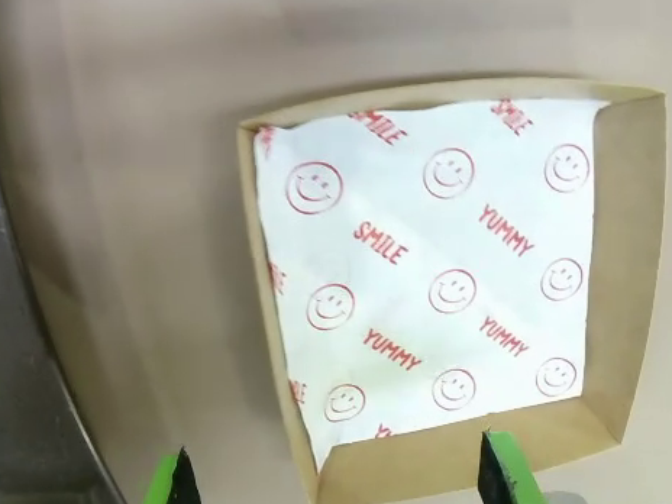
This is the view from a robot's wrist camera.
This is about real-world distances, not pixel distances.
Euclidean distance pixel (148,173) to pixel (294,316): 7.0 cm
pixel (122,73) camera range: 15.1 cm
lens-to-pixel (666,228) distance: 18.7 cm
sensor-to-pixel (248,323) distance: 18.5 cm
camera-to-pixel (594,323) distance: 19.4 cm
